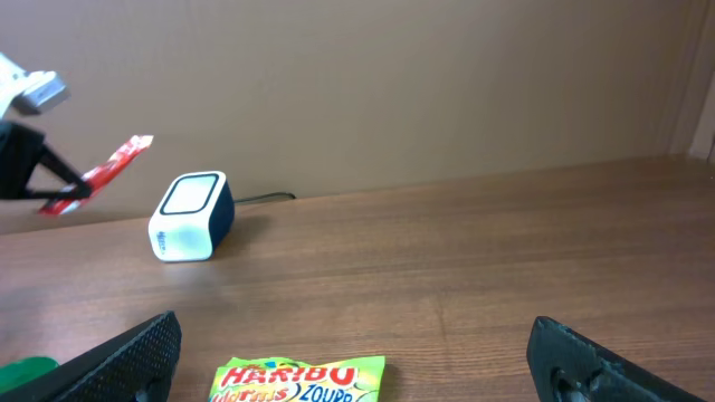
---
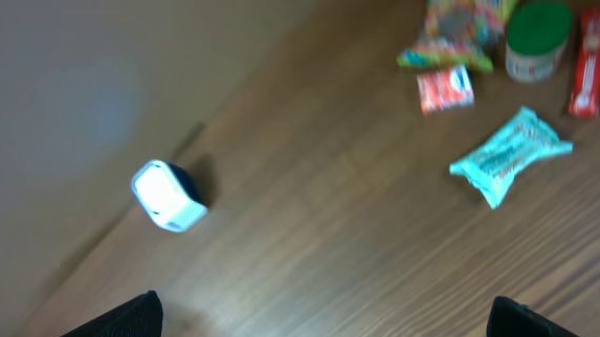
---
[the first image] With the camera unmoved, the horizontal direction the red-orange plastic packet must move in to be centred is right.
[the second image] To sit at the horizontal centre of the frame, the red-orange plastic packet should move left.
